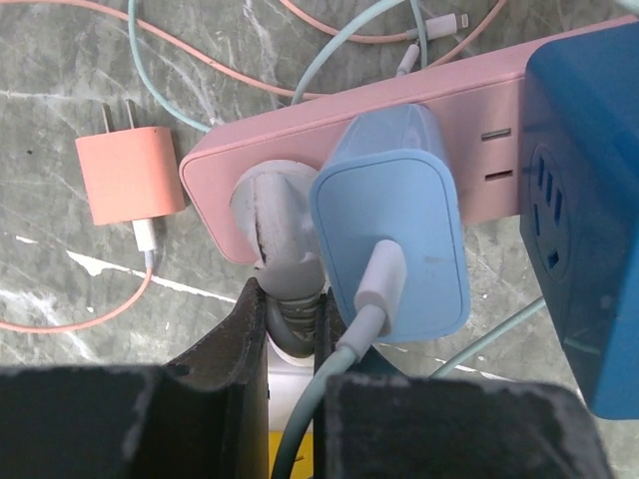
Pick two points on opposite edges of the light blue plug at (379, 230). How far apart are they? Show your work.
Physical size ~ 2.9 cm
Opposite edges: (320, 245), (459, 211)
Size in the image = sqrt((459 - 320)**2 + (245 - 211)**2) = 143 px
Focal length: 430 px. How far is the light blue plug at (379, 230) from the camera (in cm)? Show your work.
Distance = focal length * physical size / size in the image = 430 * 2.9 / 143 = 8.7 cm
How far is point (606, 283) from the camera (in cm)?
7.2
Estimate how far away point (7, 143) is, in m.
0.23
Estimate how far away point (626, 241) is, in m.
0.06
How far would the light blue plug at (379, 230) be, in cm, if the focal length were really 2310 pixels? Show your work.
Distance = focal length * physical size / size in the image = 2310 * 2.9 / 143 = 46.8 cm
